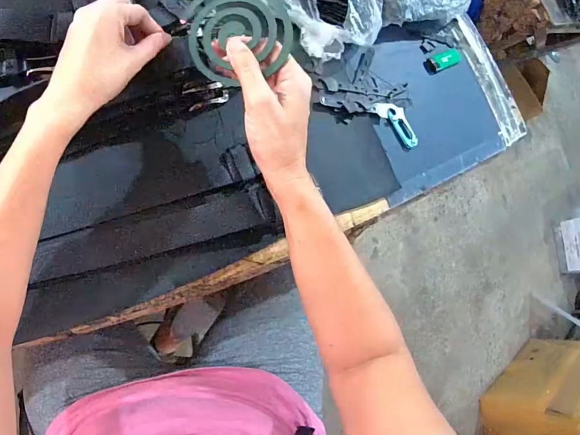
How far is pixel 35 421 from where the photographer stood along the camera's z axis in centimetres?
35.2

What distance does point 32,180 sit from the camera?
0.725 ft

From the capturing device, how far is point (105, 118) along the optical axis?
0.36 meters

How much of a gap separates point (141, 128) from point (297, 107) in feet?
0.55

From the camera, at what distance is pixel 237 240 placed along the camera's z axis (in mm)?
393

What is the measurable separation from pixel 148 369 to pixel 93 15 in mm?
386

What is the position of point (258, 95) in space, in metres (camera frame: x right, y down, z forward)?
(-0.022, -0.092, 0.288)

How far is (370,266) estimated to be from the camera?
52.96 inches

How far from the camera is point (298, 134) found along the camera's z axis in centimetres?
30.5

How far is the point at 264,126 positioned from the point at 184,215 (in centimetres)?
13.3

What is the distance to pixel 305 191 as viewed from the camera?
323 mm

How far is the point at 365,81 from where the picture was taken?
1.577ft

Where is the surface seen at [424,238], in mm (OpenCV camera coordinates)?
(532, 89, 1474)

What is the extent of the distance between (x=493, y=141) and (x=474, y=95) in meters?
0.08

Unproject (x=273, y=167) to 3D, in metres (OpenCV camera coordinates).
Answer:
(-0.013, -0.040, 0.314)

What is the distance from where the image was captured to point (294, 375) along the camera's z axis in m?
0.47
